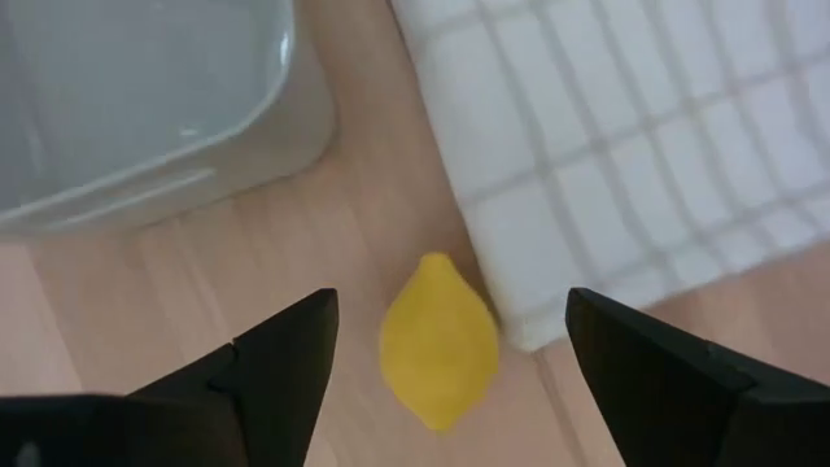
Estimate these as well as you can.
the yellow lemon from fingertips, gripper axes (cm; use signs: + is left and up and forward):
[0, -3, 3]
